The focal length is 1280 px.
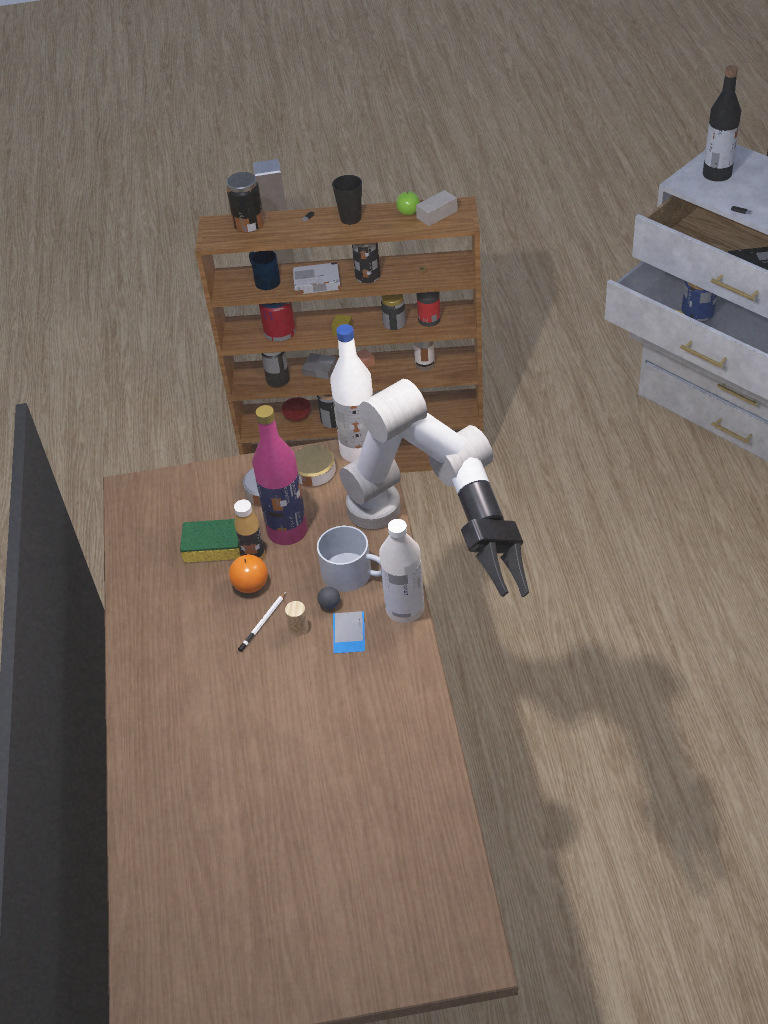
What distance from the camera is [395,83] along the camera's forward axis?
5.293m

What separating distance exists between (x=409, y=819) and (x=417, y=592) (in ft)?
1.296

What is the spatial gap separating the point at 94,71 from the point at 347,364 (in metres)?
3.808

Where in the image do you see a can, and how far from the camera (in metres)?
(315, 465), 2.434 metres

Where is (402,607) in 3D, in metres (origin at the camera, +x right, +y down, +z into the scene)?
(0.032, 0.163, 2.177)

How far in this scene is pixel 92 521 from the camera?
12.239ft

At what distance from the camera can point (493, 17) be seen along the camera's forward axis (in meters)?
5.616

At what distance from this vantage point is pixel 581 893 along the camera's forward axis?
285.1cm

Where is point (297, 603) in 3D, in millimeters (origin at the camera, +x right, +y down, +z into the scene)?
(-148, 156, 2186)

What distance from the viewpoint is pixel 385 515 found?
233.8 cm

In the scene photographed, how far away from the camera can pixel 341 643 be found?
218.8cm

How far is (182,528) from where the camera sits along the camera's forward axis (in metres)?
2.347

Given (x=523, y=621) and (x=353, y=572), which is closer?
(x=353, y=572)

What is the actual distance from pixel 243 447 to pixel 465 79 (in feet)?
7.735

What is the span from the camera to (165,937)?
72.98 inches

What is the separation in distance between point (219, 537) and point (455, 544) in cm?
134.3

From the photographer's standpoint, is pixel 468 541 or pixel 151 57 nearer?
pixel 468 541
